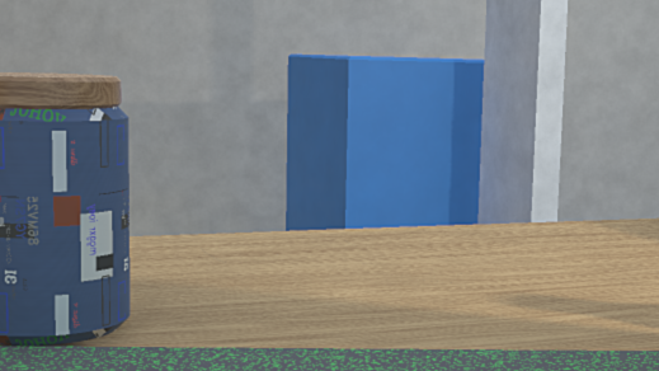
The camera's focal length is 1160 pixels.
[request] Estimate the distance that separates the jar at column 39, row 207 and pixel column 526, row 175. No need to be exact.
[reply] 117 cm.
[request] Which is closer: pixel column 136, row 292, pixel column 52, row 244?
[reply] Pixel column 52, row 244.
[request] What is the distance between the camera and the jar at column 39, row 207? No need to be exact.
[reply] 56 cm.
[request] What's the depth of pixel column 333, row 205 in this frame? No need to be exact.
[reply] 186 cm.
